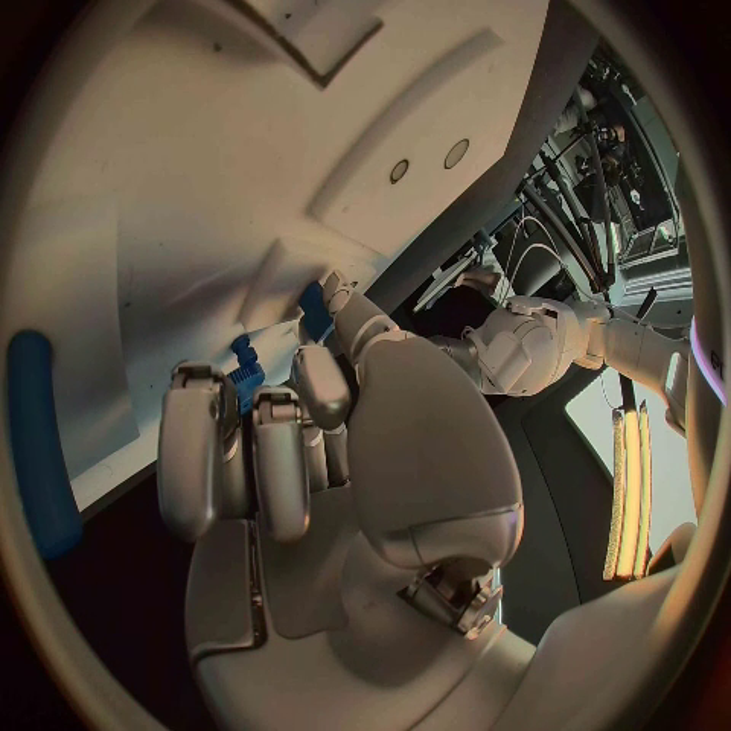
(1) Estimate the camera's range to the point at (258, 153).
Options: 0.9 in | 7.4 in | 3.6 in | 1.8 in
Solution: 1.8 in
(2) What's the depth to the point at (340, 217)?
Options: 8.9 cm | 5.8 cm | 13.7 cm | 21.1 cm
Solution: 8.9 cm
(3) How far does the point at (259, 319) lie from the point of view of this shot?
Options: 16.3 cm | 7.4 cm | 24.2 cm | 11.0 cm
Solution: 11.0 cm
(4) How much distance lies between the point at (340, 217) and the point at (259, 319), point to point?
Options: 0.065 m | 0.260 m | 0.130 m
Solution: 0.065 m
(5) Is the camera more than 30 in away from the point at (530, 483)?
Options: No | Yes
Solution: Yes
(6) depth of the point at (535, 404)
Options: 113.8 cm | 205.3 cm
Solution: 205.3 cm
